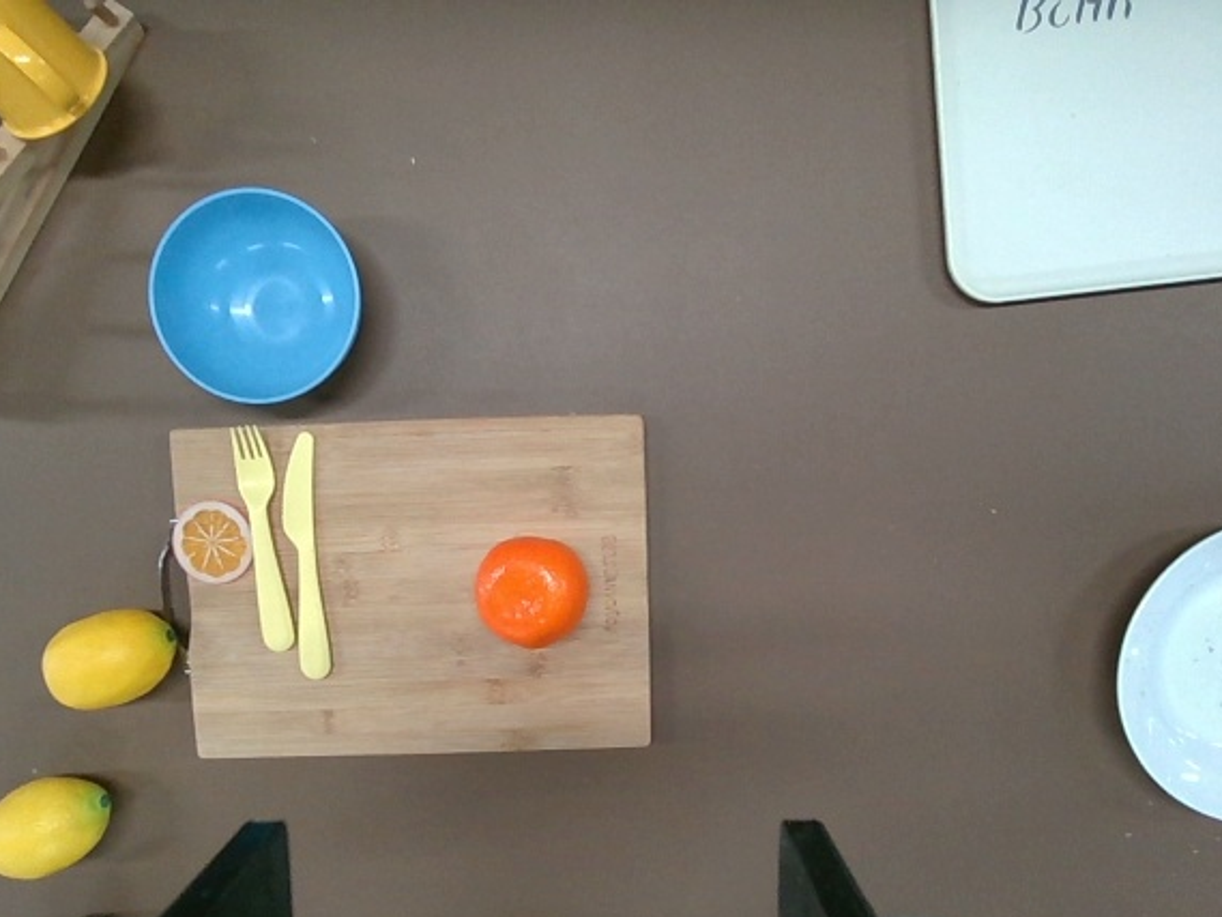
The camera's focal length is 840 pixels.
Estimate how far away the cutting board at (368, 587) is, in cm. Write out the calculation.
True size ~ 32.1 cm
Edges: (190, 592), (645, 581)
Size in pixels = sqrt((645 - 190)**2 + (592 - 581)**2) = 455 px
Depth = focal length * true size / size in pixels = 840 * 32.1 / 455 = 59.3 cm
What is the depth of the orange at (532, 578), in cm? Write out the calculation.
True size ~ 7.0 cm
Edges: (532, 537), (532, 647)
Size in pixels = 647 - 537 = 110 px
Depth = focal length * true size / size in pixels = 840 * 7.0 / 110 = 53.5 cm
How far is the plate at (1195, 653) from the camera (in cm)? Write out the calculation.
True size ~ 19.1 cm
Edges: (1193, 548), (1193, 808)
Size in pixels = 808 - 548 = 260 px
Depth = focal length * true size / size in pixels = 840 * 19.1 / 260 = 61.7 cm
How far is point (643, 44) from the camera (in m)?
0.56
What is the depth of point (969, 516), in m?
0.59
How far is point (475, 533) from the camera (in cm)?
58.2
